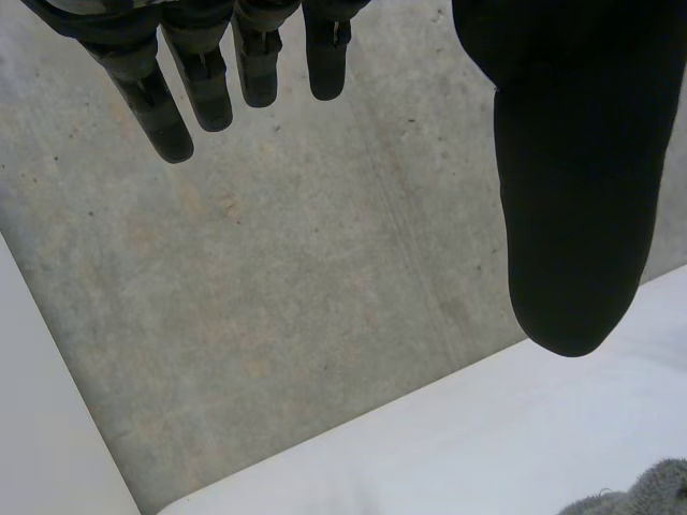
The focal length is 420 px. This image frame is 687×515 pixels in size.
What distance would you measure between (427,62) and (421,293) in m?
0.38

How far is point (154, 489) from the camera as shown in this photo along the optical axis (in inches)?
26.54

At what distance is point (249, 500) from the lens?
59.7cm

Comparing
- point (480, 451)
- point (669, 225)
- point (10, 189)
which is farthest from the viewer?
point (669, 225)

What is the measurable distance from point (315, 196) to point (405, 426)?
37.9cm

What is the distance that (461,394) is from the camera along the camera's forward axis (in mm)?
649

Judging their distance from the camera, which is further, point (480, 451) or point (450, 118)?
point (450, 118)

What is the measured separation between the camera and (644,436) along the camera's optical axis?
42.7cm

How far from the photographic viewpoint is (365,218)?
69.2 cm

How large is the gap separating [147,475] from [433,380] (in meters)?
0.49

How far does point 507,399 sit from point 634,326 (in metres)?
0.24

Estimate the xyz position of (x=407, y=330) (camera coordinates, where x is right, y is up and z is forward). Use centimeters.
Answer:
(10.6, -11.9, 71.5)

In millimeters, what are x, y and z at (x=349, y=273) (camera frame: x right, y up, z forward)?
(8, -20, 694)

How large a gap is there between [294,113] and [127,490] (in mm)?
649

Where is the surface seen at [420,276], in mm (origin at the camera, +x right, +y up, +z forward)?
(128, -26, 712)

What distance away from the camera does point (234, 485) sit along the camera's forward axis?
0.65 meters

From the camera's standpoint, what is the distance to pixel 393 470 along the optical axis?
534 mm

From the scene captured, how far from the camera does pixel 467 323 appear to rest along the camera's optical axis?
28.72 inches

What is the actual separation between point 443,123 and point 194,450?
2.209 ft

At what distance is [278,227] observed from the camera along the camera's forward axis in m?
0.67

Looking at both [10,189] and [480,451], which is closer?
[480,451]

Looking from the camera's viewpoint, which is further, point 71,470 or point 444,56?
point 444,56

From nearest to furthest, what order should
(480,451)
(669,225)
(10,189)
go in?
(480,451) → (10,189) → (669,225)
